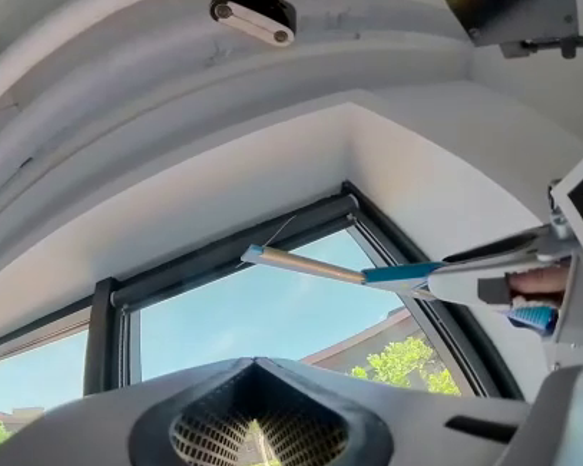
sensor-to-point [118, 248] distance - 19.4 inches
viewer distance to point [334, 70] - 20.6 inches
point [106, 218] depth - 16.6 inches
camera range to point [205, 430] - 2.3 inches
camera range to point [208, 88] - 17.7 inches
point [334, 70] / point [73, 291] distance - 42.2 inches
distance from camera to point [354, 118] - 20.5 inches
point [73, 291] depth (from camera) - 19.8 inches
